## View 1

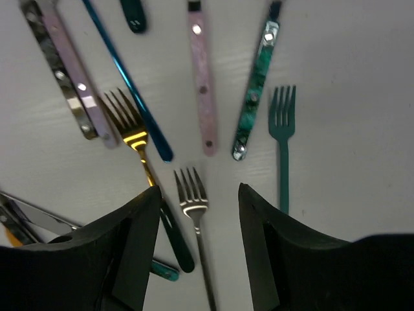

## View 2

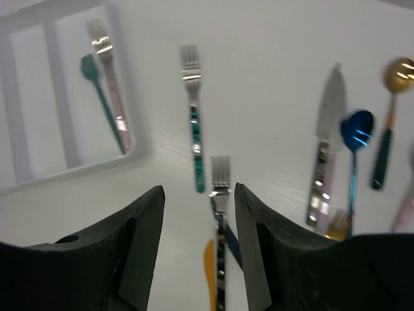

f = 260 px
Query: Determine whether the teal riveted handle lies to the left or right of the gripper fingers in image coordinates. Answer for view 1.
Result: left
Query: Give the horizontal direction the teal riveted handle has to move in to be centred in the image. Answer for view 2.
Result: left
